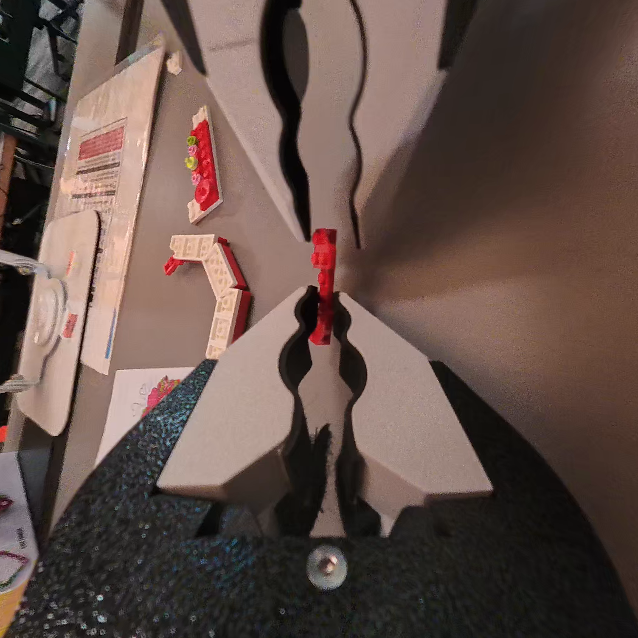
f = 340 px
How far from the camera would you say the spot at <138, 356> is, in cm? 26.4 cm.
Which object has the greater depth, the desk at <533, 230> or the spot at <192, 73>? The spot at <192, 73>.
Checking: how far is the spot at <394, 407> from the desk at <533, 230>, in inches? 3.3 in.
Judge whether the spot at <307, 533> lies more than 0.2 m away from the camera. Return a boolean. False
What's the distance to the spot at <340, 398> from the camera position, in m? 0.153 m.
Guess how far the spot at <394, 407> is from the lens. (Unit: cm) 8.0 cm.
